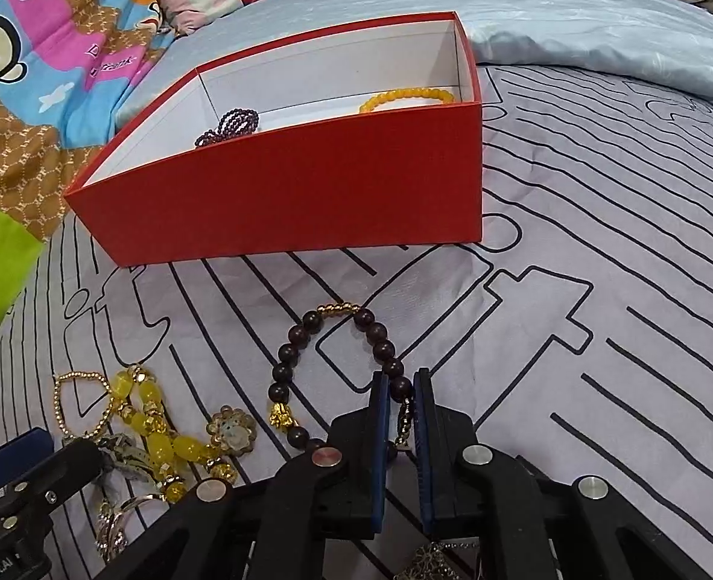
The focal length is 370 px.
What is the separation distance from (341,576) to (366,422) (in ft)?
0.188

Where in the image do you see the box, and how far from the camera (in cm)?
(303, 188), 14.4 cm

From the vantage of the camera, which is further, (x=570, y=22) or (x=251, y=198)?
(x=570, y=22)

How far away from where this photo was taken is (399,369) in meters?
0.129

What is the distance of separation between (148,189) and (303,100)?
183 millimetres

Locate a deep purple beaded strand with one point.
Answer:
(234, 122)

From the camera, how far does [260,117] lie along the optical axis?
0.295m

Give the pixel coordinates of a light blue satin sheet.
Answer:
(610, 26)

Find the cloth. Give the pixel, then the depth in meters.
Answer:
(671, 369), 0.098 meters

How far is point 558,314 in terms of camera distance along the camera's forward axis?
126mm

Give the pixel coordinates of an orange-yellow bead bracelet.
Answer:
[409,93]

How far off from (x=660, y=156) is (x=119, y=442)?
32.8cm

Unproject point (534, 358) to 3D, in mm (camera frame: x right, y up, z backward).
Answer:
(62, -24, -119)

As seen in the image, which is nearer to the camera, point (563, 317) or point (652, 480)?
point (652, 480)

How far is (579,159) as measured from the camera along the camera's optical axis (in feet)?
0.571

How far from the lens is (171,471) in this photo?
0.116 metres

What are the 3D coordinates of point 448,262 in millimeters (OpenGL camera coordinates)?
(38, 12, -153)

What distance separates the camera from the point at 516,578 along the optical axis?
1.57 inches

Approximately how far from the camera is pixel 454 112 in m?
0.108

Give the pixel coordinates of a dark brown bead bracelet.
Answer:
(334, 363)

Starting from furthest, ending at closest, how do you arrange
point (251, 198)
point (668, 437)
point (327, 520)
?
1. point (251, 198)
2. point (668, 437)
3. point (327, 520)

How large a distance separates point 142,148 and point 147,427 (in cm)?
19.9

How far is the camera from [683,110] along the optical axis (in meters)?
0.193
